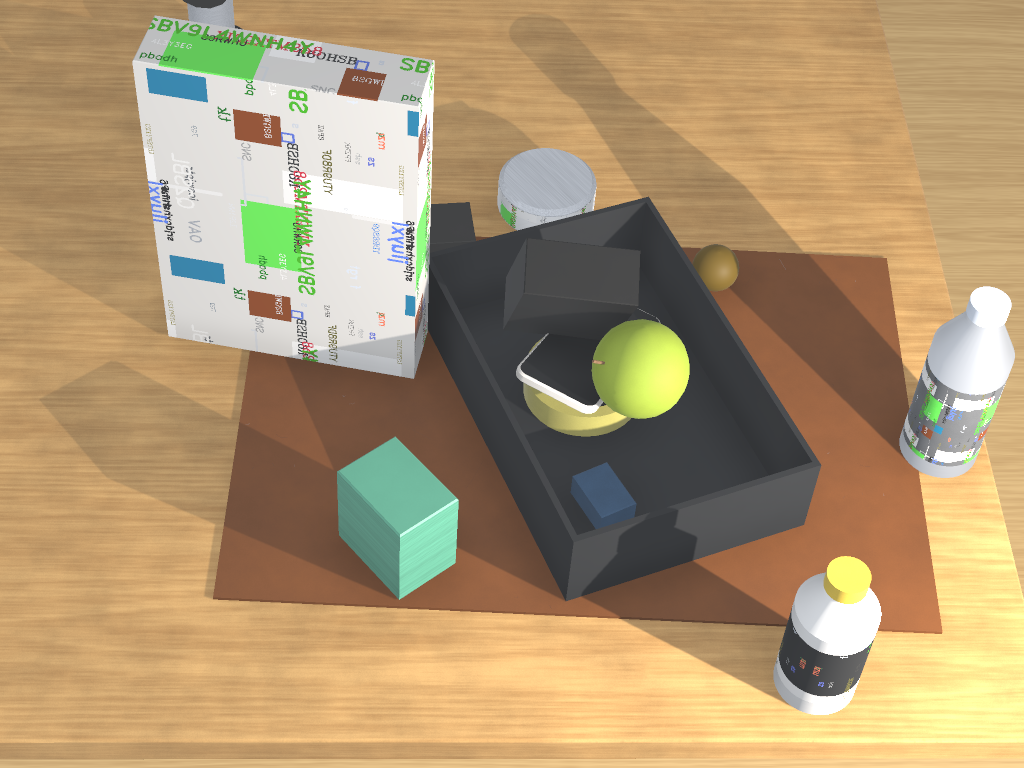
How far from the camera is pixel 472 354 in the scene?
144.0cm

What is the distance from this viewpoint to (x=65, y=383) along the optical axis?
1.494 meters

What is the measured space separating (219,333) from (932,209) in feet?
4.541

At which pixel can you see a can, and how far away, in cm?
[544,187], 161.7 cm

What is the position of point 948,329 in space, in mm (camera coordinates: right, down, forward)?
(325, -41, 1393)

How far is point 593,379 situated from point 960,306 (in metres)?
1.197

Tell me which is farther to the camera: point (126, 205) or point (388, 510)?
point (126, 205)

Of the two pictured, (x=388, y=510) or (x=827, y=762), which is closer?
(x=388, y=510)

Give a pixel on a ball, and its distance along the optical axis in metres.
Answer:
[716,266], 1.562 metres

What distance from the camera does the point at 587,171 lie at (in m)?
1.633

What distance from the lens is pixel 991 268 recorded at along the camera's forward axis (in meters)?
2.539

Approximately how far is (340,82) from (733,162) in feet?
1.679

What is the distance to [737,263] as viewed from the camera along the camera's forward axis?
5.163 feet

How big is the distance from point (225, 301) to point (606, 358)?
0.311m

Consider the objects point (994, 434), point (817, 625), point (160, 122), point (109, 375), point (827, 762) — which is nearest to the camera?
point (817, 625)

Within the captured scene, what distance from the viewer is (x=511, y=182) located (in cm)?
161.9

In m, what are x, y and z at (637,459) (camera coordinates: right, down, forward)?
(0.098, 0.059, 1.466)

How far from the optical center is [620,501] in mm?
1411

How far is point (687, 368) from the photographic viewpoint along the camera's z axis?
4.623ft
